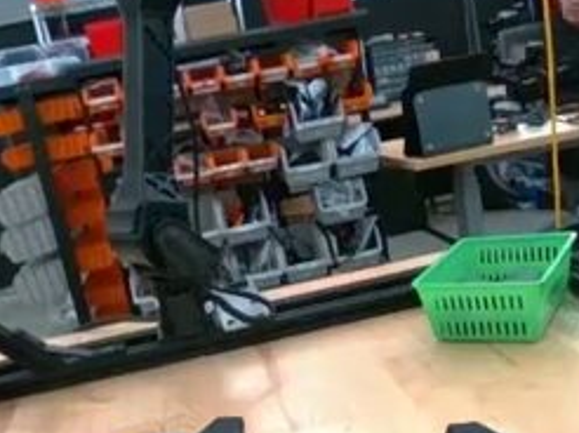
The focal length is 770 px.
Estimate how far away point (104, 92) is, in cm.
245.1
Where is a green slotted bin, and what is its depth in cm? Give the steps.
Location: (493, 288)
Edge pixels: (415, 285), (566, 285)
Size in pixels = 566 - 415 = 151 px
Real size: about 13.0 cm
Distance = focal length * real size / size in pixels = 770 * 13.0 / 151 = 66.3 cm
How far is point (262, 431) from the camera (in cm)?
57.5
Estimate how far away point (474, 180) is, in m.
2.573
